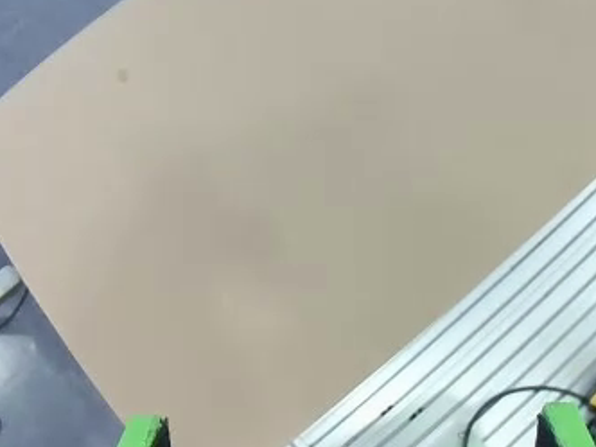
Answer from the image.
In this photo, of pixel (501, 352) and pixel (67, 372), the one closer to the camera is pixel (501, 352).
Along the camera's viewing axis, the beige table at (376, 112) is 793 mm out.
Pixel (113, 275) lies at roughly 772 mm from the camera.
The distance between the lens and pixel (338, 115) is 796 mm.
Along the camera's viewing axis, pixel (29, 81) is 844 mm out.
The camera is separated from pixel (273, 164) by 787 mm.
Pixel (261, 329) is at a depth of 744 mm.
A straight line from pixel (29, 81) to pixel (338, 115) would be 431 mm long.
